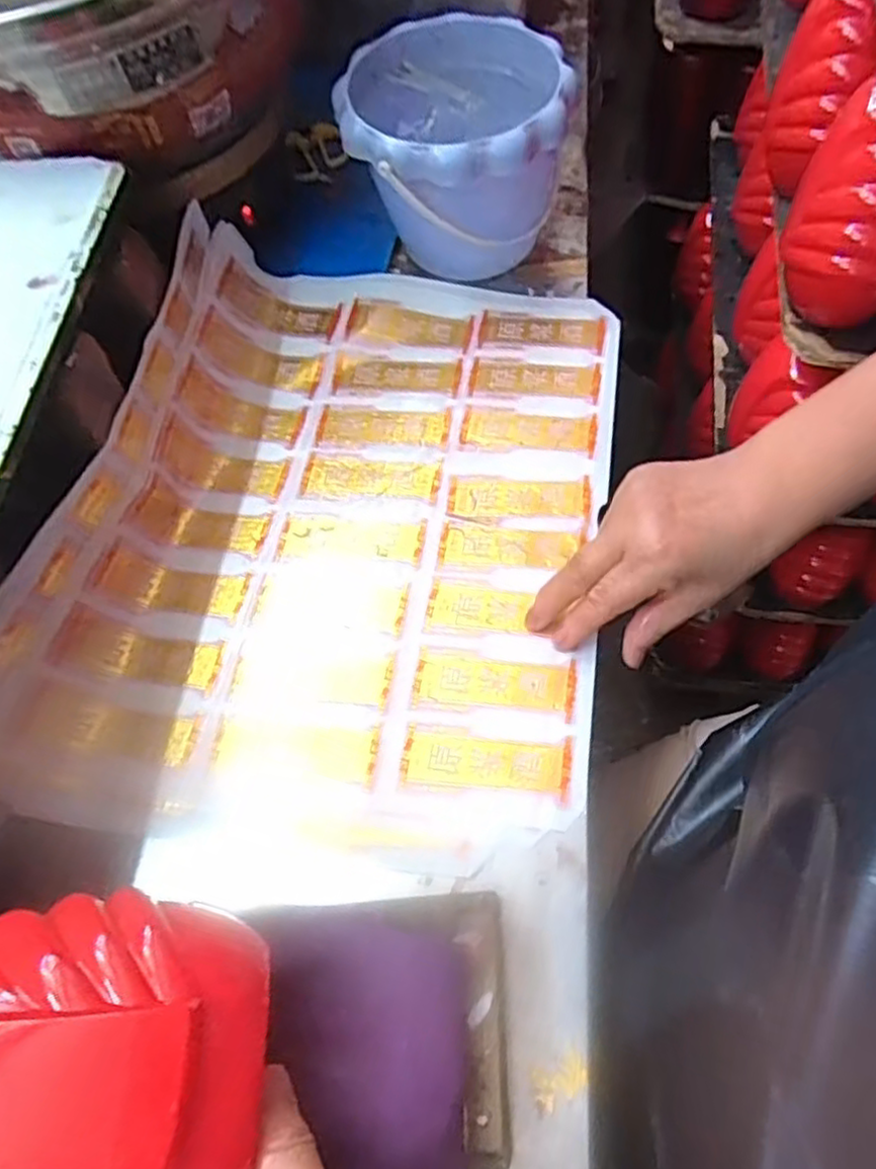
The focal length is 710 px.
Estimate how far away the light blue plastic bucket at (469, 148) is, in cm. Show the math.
Edge pixels: (456, 12), (456, 282)
Real span ≈ 20.5 cm
Span in the image = 282 − 12 = 270 px
Distance = focal length × real span ÷ span in the image = 710 × 20.5 ÷ 270 = 53.9 cm
